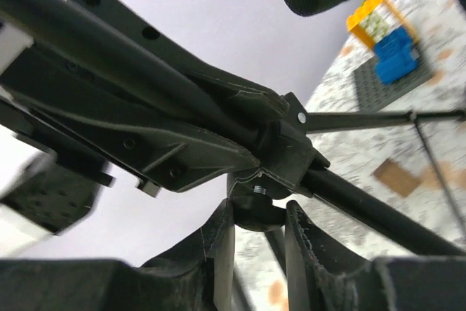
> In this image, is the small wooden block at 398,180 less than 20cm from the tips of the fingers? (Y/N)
N
